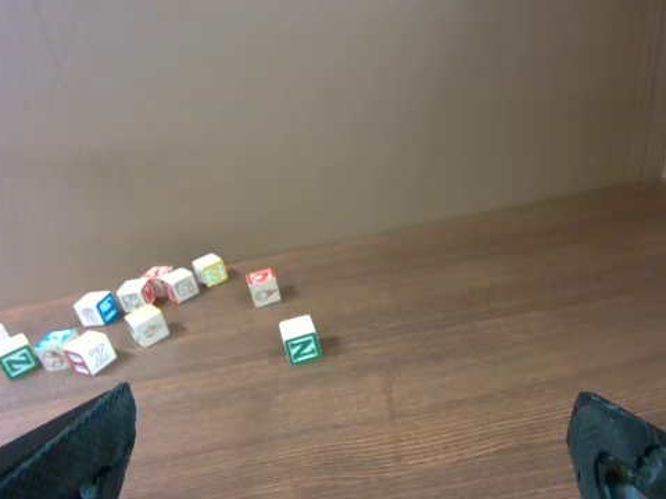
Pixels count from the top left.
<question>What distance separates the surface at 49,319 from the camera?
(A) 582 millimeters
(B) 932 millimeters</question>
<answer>(A) 582 millimeters</answer>
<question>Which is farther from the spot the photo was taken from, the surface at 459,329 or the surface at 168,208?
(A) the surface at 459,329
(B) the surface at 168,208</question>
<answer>(B) the surface at 168,208</answer>
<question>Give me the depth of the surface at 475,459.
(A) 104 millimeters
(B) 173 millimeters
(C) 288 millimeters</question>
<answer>(C) 288 millimeters</answer>
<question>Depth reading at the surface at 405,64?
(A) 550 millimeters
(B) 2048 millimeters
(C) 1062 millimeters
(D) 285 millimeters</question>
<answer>(A) 550 millimeters</answer>
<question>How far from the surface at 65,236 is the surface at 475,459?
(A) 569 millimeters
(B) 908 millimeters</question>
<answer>(A) 569 millimeters</answer>
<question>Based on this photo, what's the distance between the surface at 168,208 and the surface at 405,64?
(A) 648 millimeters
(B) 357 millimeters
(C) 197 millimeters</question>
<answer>(B) 357 millimeters</answer>
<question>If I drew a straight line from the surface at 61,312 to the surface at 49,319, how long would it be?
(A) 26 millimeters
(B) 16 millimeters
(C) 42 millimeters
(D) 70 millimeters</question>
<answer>(B) 16 millimeters</answer>
